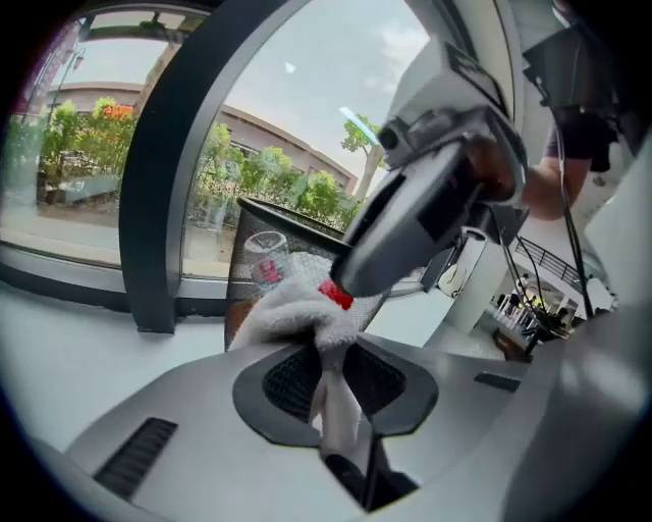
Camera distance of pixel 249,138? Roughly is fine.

Roughly 0.25 metres.

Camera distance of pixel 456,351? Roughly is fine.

Roughly 0.94 metres.

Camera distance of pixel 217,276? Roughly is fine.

Roughly 0.32 metres.

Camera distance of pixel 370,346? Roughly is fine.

Roughly 0.08 metres.

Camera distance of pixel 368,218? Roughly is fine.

Roughly 0.12 metres.

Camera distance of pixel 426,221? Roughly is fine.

Roughly 0.06 metres.

